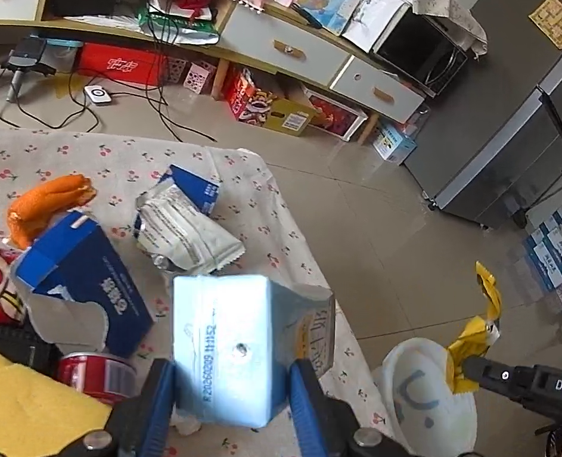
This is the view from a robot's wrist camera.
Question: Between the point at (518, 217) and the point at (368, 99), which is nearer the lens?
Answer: the point at (368, 99)

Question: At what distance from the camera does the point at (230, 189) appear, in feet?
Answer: 1.4 ft

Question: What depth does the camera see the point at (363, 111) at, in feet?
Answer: 5.1 ft

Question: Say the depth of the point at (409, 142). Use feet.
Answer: 5.7 ft

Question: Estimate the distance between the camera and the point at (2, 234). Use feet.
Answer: 0.8 ft

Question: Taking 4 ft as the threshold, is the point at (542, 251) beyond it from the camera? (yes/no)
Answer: yes

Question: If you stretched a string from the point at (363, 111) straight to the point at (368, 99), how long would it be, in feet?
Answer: 0.4 ft

